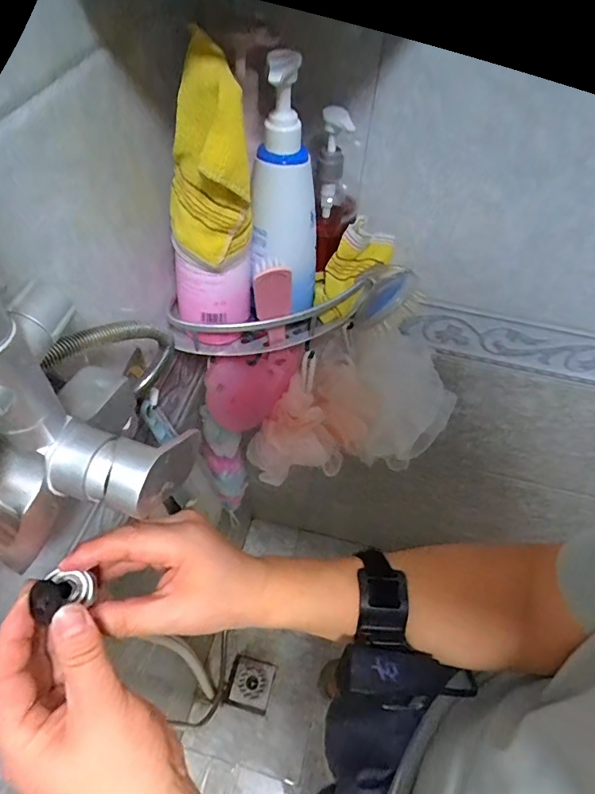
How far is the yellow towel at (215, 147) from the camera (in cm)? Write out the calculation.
Endpoints: (209, 36), (209, 270)
Actual size ≈ 17.5 cm
Size in pixels = 270 − 36 = 234 px
Focal length ≈ 450 px
Depth = focal length × actual size / size in pixels = 450 × 17.5 / 234 = 33.7 cm
